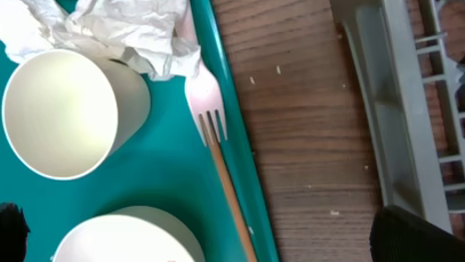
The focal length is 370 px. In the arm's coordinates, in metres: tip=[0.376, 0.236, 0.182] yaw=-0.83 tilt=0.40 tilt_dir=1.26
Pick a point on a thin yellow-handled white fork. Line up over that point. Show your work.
Thin yellow-handled white fork: pixel (218, 159)
Going straight down, the gripper lands at: (251, 115)
Error right in the picture ≈ -0.023 m
Error up in the picture ≈ -0.032 m
Picture right, in the arm's axes = (cos(yaw), sin(yaw)) = (cos(-0.83), sin(-0.83)) = (0.675, -0.738)
Picture up, in the arm's axes = (-sin(yaw), cos(yaw)) = (0.738, 0.675)
Move = error right * picture right + error up * picture up = -0.023 * (0.675, -0.738) + (-0.032) * (0.738, 0.675) = (-0.039, -0.005) m
Target = tip + move = (0.376, 0.236) + (-0.039, -0.005) = (0.337, 0.231) m
Distance to move = sqrt((-0.039)^2 + (-0.005)^2) = 0.039 m
Lined up to begin with (within 0.02 m)? 0.039 >= 0.02, so no
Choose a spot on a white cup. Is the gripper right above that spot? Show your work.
White cup: pixel (70, 118)
Going straight down, the gripper lands at: (251, 115)
Error right in the picture ≈ -0.127 m
Error up in the picture ≈ -0.001 m
Picture right, in the arm's axes = (cos(yaw), sin(yaw)) = (cos(-0.83), sin(-0.83)) = (0.675, -0.738)
Picture up, in the arm's axes = (-sin(yaw), cos(yaw)) = (0.738, 0.675)
Move = error right * picture right + error up * picture up = -0.127 * (0.675, -0.738) + (-0.001) * (0.738, 0.675) = (-0.086, 0.093) m
Target = tip + move = (0.376, 0.236) + (-0.086, 0.093) = (0.290, 0.329) m
Distance to move = sqrt((-0.086)^2 + 0.093^2) = 0.127 m
Lined up (within 0.02 m)? 0.127 >= 0.02, so no
